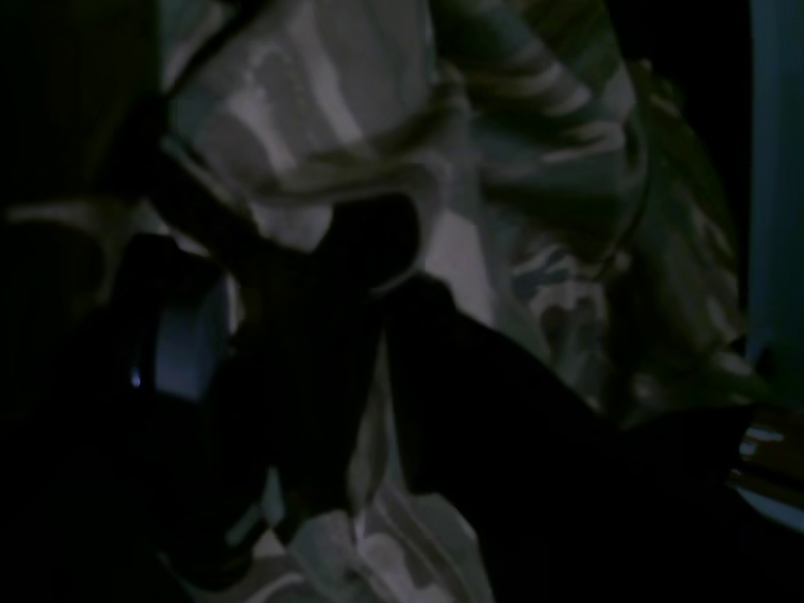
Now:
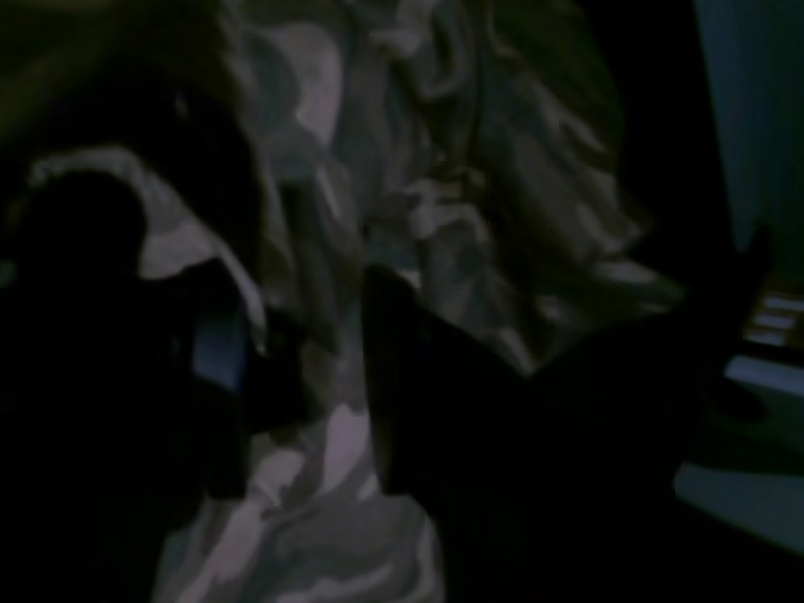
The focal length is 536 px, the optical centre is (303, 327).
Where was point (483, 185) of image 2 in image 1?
[624, 270]
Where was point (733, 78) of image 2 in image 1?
[767, 216]
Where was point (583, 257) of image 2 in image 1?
[706, 344]
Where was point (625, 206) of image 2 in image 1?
[740, 306]
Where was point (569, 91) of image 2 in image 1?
[706, 202]
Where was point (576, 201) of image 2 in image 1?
[707, 295]
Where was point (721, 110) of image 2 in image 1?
[756, 241]
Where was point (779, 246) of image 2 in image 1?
[781, 370]
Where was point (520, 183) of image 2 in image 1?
[663, 272]
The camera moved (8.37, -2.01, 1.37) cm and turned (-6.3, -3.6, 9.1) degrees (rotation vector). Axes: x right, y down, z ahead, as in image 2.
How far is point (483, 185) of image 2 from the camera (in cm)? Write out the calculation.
Same point in image 1: (624, 270)
Lens distortion: small
With the camera's turn undone = (624, 270) rotated by (6.3, 3.6, -9.1) degrees = (661, 149)
Disparity in x = 661 - 483 = 178 px
Pixels from centre = 661 - 303 = 358 px
Depth = (focal length × move right - pixels from centre × move ahead) / disparity = (536 × 8.37 - 358 × 1.37) / 178 = (4486.32 - 490.46) / 178 = 3995.86 / 178 = 22.4 cm
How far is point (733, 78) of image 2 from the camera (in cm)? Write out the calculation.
Same point in image 1: (767, 216)
Lens distortion: small
With the camera's turn undone = (767, 216) rotated by (6.3, 3.6, -9.1) degrees = (818, 61)
Disparity in x = 818 - 733 = 85 px
Pixels from centre = 818 - 303 = 515 px
Depth = (focal length × move right - pixels from centre × move ahead) / disparity = (536 × 8.37 - 515 × 1.37) / 85 = (4486.32 - 705.55) / 85 = 3780.77 / 85 = 44.5 cm
